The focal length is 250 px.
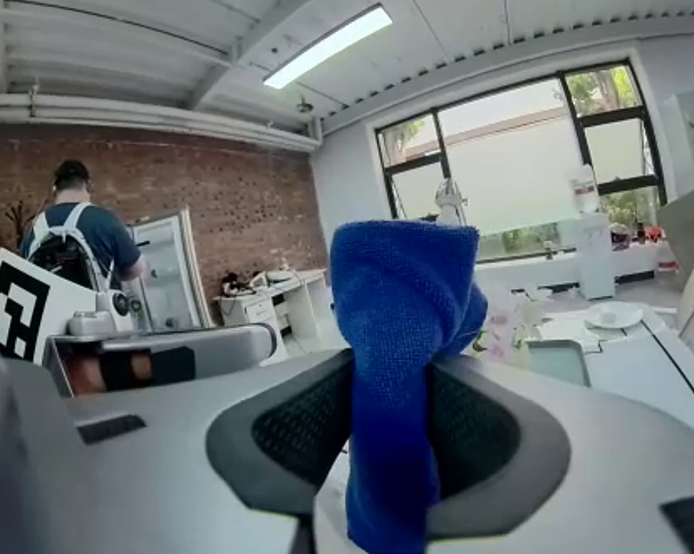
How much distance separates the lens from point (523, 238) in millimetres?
2601

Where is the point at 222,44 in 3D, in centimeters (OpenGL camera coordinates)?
(-117.8, 188.5, -154.3)

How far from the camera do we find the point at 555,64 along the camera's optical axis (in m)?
1.552

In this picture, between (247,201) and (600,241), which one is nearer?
(600,241)

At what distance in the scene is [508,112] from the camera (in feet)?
7.353

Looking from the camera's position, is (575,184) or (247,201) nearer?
(575,184)

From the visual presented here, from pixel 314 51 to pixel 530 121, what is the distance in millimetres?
2557

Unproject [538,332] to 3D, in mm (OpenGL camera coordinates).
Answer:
(469, -159, -526)

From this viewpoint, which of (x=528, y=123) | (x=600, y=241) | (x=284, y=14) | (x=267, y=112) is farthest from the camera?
(x=267, y=112)

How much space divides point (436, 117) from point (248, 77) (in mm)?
2340

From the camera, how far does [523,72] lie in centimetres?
180.5

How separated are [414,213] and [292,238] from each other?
177.8 cm

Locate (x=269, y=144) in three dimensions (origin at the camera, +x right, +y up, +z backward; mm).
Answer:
(-1142, 1785, -3205)

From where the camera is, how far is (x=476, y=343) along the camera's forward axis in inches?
14.42

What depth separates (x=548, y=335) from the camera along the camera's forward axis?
51.0 cm

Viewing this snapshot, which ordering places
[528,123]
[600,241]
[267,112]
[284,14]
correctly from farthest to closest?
[267,112], [528,123], [600,241], [284,14]

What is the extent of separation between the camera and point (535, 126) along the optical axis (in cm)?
210.2

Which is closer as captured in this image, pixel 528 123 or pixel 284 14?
pixel 284 14

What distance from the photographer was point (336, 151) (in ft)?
11.540

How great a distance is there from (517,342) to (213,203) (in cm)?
305.5

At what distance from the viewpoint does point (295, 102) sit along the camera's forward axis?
2.802 m

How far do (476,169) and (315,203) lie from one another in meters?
2.495

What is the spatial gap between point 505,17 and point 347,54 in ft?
5.294
